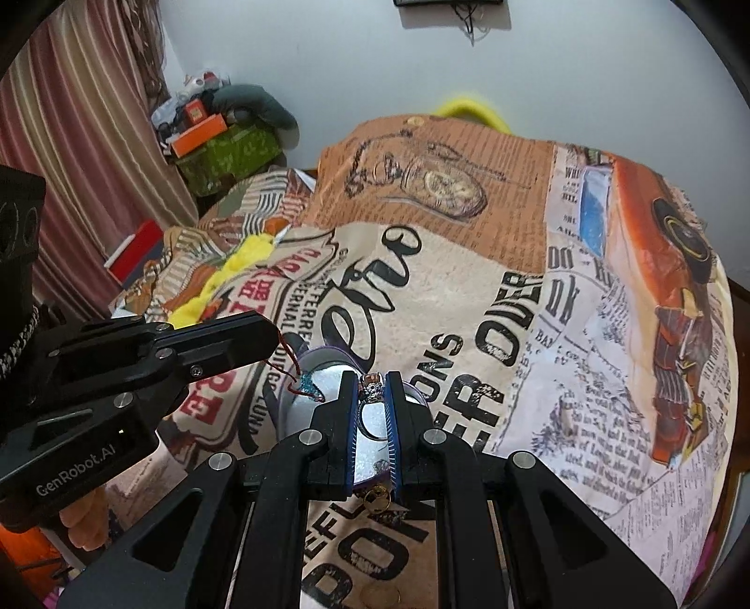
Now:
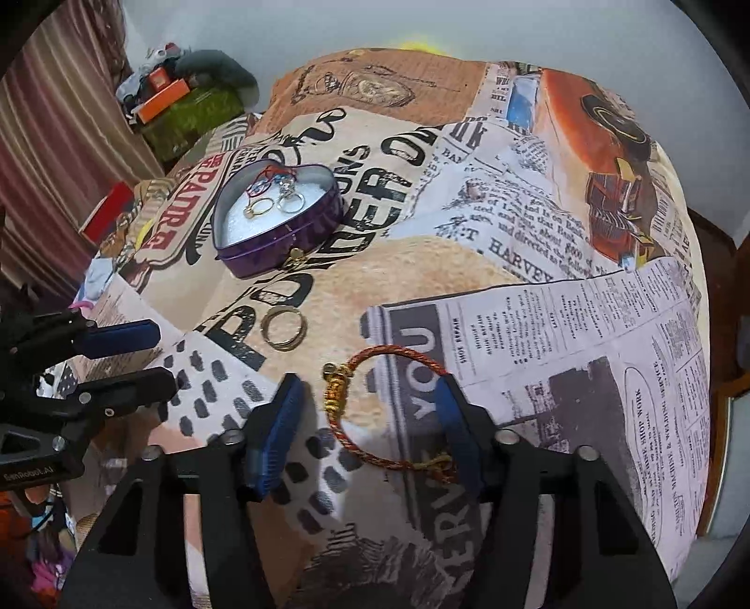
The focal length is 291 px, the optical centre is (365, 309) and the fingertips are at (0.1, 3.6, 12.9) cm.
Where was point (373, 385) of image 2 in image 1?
out of view
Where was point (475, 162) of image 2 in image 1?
[564, 343]
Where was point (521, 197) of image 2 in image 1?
[607, 420]
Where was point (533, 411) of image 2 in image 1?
out of view
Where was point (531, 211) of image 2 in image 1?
[612, 439]
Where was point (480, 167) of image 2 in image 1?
[569, 352]
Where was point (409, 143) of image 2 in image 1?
[506, 333]
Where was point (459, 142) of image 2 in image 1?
[553, 318]
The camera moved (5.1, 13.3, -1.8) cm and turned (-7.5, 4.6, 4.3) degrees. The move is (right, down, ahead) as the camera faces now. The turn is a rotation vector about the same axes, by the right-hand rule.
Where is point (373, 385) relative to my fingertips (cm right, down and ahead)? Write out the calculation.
In image 1: out of view, so can't triangulate
Estimated depth ≈ 12.0 cm
Right of the camera = (x − centre x) × depth ÷ focal length = (373 − 365) × 12.0 ÷ 291 = 0.3 cm
Down from the camera = (y − centre y) × depth ÷ focal length = (385 − 309) × 12.0 ÷ 291 = 3.1 cm
From the fingertips = (right, down, depth) − fingertips = (0.3, 3.1, 12.0) − (0.1, 3.6, 12.9) = (0.2, -0.5, -0.9) cm
If I closed now, would that point be between the fingertips? yes
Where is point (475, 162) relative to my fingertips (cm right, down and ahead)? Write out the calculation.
In image 1: (564, 343)
Lens distortion: too large to triangulate
Estimated depth ≈ 24.5 cm
Right of the camera ≈ 10.8 cm
Down from the camera ≈ -14.5 cm
From the fingertips = (right, down, depth) − fingertips = (10.8, -14.5, 24.5) − (0.1, 3.6, 12.9) = (10.7, -18.1, 11.6) cm
If I closed now, would that point be between the fingertips? no
